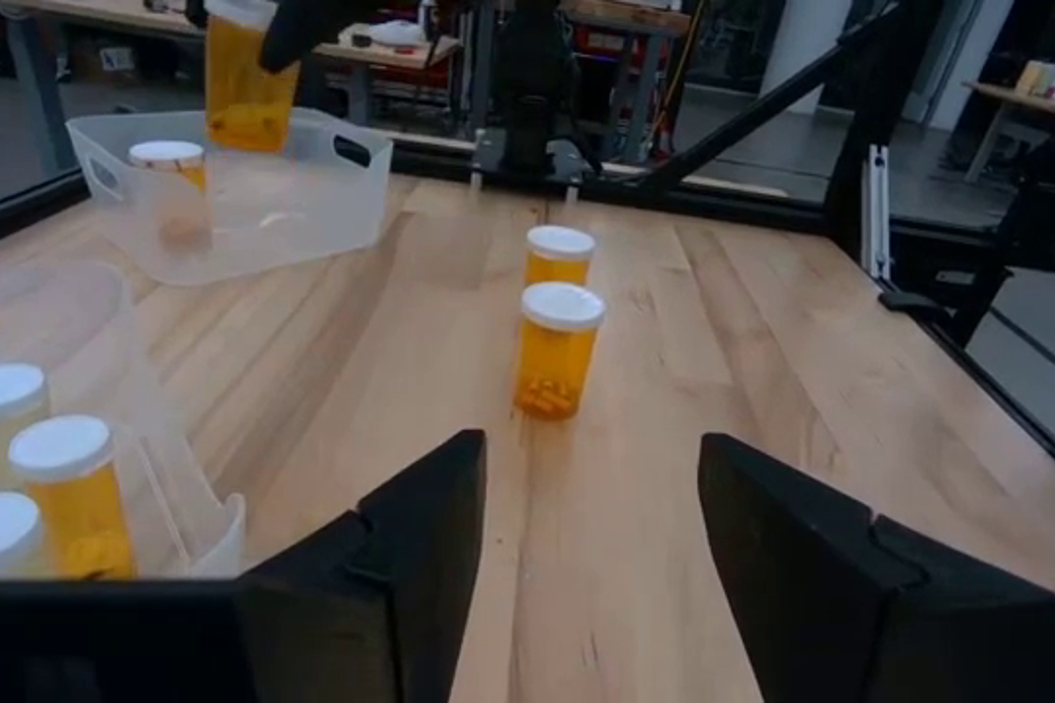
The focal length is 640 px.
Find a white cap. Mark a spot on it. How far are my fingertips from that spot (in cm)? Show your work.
Where the fingertips would meet: pixel (604, 468), depth ≈ 11.0 cm
White cap: pixel (565, 305), depth ≈ 33.3 cm
Forward = object depth - fingertip depth = 33.3 - 11.0 = 22.3 cm
Right of the fingertips ≈ 0.0 cm
Down from the fingertips ≈ -4.7 cm
Straight-line distance = √(forward² + right² + down²) = √(22.3² + 0.0² + (-4.7)²) = 22.8 cm
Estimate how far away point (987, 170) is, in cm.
394.5
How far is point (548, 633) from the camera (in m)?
0.241
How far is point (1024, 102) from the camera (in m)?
3.396
